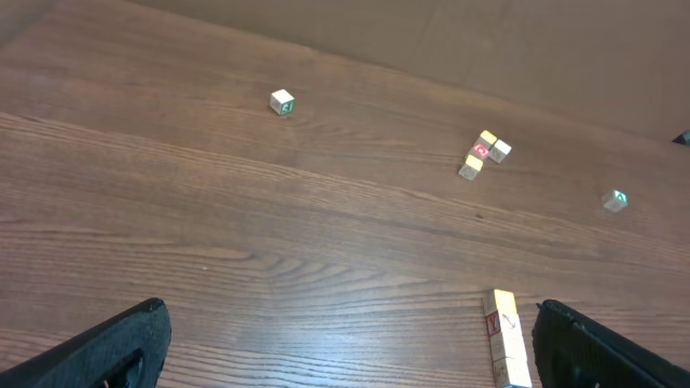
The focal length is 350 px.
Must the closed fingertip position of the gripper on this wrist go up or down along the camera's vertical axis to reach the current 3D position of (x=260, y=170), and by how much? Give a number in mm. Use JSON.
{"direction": "up", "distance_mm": 71}

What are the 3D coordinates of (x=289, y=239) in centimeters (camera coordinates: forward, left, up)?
(48.5, 8.0, -6.2)

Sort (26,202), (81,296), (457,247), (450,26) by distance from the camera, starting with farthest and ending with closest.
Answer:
(450,26), (457,247), (26,202), (81,296)

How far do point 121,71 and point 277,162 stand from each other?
318mm

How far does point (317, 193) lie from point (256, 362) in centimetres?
25.4

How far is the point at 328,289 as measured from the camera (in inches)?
17.95

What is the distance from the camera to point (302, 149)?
0.594 m

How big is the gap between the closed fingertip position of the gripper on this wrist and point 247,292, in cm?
36.2

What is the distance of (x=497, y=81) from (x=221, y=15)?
2.171 feet

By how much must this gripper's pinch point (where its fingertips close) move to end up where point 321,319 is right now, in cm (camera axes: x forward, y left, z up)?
(33.6, 3.0, -12.0)

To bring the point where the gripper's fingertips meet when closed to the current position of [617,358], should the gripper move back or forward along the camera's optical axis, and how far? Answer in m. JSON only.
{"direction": "back", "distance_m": 0.032}

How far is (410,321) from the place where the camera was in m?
0.459

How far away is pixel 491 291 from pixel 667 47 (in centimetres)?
75.2

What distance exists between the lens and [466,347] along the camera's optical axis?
45.8cm

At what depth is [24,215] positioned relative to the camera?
0.411 metres

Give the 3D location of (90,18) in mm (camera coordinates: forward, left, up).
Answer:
(652, 485, 332)

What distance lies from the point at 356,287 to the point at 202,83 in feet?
1.483

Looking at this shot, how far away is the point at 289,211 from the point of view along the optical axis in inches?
20.13

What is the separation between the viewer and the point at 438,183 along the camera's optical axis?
0.632 meters

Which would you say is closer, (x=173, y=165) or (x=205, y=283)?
(x=205, y=283)

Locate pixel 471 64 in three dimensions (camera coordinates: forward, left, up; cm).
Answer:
(82.2, -29.3, 30.9)

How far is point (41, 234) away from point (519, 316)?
630 millimetres

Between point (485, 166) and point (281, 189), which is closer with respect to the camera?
point (281, 189)

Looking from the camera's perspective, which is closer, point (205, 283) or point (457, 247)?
point (205, 283)

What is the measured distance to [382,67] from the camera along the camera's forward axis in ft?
2.688

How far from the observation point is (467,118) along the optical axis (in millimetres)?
784

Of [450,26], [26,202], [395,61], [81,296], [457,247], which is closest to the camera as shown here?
[81,296]
